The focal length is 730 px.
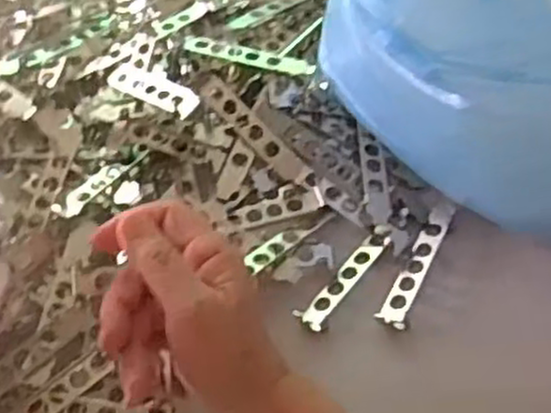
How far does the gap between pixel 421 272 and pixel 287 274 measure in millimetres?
94

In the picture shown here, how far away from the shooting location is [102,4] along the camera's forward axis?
2.076 ft

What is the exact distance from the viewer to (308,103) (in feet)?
1.853

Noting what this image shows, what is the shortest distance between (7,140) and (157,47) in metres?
0.139

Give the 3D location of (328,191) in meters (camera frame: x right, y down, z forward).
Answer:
(0.039, -0.012, 0.543)

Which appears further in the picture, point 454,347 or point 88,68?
point 88,68

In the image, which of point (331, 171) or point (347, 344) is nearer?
point (347, 344)

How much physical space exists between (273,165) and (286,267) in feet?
0.271

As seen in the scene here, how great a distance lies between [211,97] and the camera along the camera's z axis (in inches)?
22.55

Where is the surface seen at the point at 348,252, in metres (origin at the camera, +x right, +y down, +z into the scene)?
(0.052, 0.033, 0.521)

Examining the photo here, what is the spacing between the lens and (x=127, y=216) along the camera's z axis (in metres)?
0.403

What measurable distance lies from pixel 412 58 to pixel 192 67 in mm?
245

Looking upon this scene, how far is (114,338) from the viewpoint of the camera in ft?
1.341

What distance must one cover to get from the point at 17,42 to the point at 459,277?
40.2cm

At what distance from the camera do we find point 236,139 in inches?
21.84

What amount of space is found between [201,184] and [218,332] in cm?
18.7

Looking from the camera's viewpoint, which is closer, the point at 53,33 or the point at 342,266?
the point at 342,266

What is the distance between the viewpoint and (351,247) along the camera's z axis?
522mm

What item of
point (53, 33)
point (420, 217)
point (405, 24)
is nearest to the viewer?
point (405, 24)

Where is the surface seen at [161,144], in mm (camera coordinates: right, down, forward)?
(-85, -47, 547)

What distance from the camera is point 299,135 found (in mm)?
555

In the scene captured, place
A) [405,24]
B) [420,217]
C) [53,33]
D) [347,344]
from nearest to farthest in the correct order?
[405,24] < [347,344] < [420,217] < [53,33]

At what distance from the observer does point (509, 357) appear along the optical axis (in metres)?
0.480
